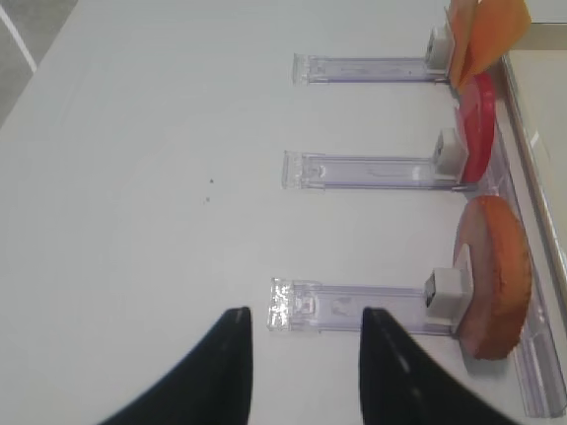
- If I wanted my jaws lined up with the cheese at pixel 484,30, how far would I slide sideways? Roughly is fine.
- Right 16 cm.
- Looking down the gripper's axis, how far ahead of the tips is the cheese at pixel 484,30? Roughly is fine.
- Roughly 35 cm.
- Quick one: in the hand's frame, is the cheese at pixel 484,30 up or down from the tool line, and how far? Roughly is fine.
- Up 7 cm.
